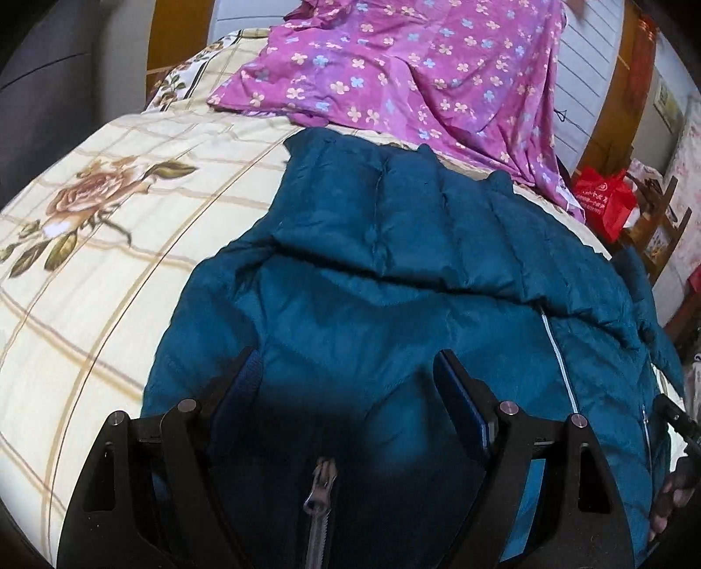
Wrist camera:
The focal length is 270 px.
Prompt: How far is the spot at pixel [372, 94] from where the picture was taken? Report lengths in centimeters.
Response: Roughly 56.2cm.

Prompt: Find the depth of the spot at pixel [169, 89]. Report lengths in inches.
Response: That's 20.1in.

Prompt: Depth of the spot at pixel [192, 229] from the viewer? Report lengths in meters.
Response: Close to 0.202m.

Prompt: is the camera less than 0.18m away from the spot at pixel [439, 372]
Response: Yes.

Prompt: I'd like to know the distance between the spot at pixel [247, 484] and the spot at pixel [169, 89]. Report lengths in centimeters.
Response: My estimate is 93.7cm.

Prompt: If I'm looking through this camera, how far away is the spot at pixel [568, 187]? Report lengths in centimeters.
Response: The camera is 84.7cm from the spot at pixel [568, 187].

